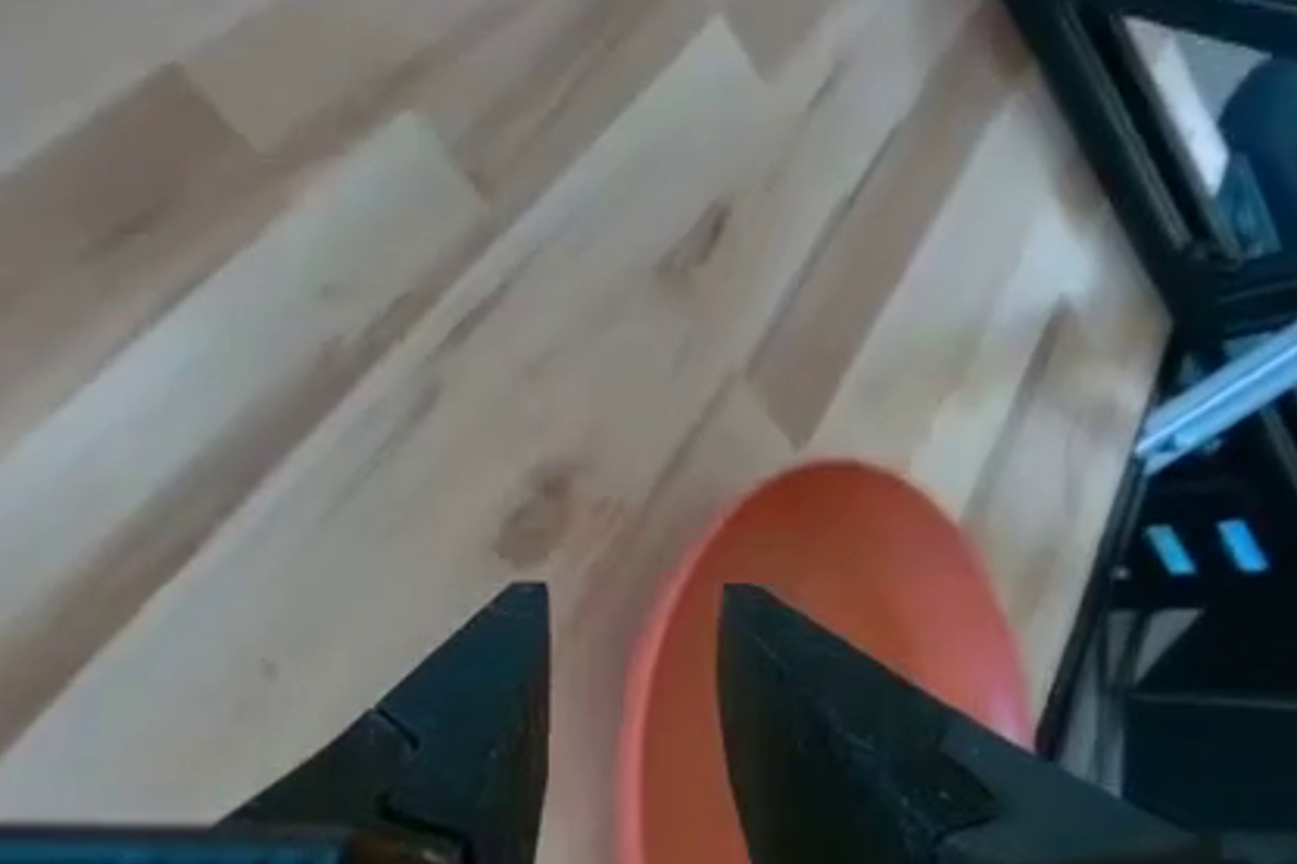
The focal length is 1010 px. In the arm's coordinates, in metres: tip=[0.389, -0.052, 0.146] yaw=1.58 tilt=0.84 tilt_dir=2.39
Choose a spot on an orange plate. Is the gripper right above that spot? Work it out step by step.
Orange plate: at (837, 538)
Spot straight below the gripper: (187, 661)
Error right in the image ≈ 0.217 m
Error up in the image ≈ 0.045 m
Image right, in the arm's axes = (cos(yaw), sin(yaw)) = (cos(1.58), sin(1.58)) = (-0.009, 1.000)
Image up, in the arm's axes = (-sin(yaw), cos(yaw)) = (-1.000, -0.009)
Move = error right × image right + error up × image up = 0.217 × (-0.009, 1.000) + 0.045 × (-1.000, -0.009) = (-0.047, 0.217) m
Target = tip + move = (0.389, -0.052) + (-0.047, 0.217) = (0.342, 0.165) m
Length of the move = √((-0.047)² + 0.217²) = 0.222 m
Lined up (within 0.02 m)? 0.222 ≥ 0.02, so no
